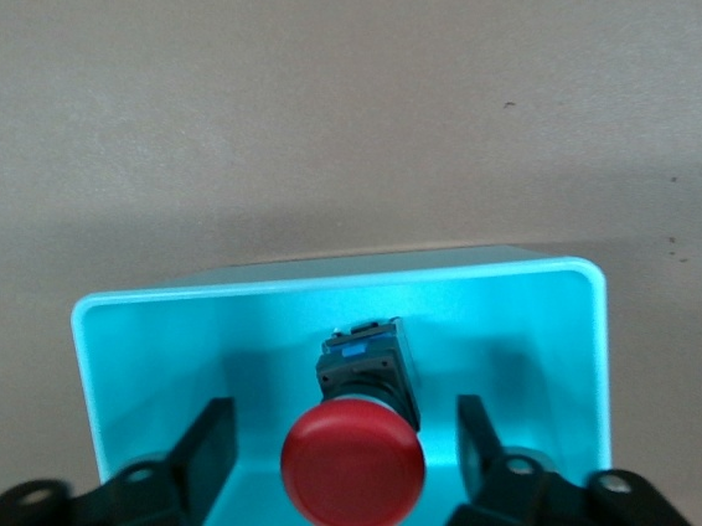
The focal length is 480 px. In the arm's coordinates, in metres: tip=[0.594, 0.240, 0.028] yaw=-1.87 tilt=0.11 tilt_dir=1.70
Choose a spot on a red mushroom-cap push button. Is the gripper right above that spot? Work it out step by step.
Red mushroom-cap push button: pixel (352, 465)
Where the gripper would land: (347, 415)
Gap right in the picture ≈ 0.008 m
Gap up in the picture ≈ 0.008 m, after correcting for the viewing angle (in raw pixels, the point is below the landing spot)
Picture right, in the arm's axes = (cos(yaw), sin(yaw)) = (cos(-1.87), sin(-1.87)) = (-0.295, -0.956)
Picture up, in the arm's axes = (-sin(yaw), cos(yaw)) = (0.956, -0.295)
Move = gap right × picture right + gap up × picture up = 0.008 × (-0.295, -0.956) + 0.008 × (0.956, -0.295) = (0.005, -0.010) m
Goal = tip + move = (0.594, 0.240) + (0.005, -0.010) = (0.599, 0.230) m
Length of the move = √(0.005² + (-0.010)²) = 0.011 m
Lined up (within 0.02 m)? 0.011 < 0.02, so yes
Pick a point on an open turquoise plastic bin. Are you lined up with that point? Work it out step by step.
Open turquoise plastic bin: pixel (558, 303)
Where the gripper would land: (347, 415)
Gap right in the picture ≈ 0.068 m
Gap up in the picture ≈ 0.041 m
Picture right, in the arm's axes = (cos(yaw), sin(yaw)) = (cos(-1.87), sin(-1.87)) = (-0.295, -0.956)
Picture up, in the arm's axes = (-sin(yaw), cos(yaw)) = (0.956, -0.295)
Move = gap right × picture right + gap up × picture up = 0.068 × (-0.295, -0.956) + 0.041 × (0.956, -0.295) = (0.019, -0.077) m
Goal = tip + move = (0.594, 0.240) + (0.019, -0.077) = (0.613, 0.163) m
Length of the move = √(0.019² + (-0.077)²) = 0.079 m
Lined up (within 0.02 m)? 0.079 ≥ 0.02, so no
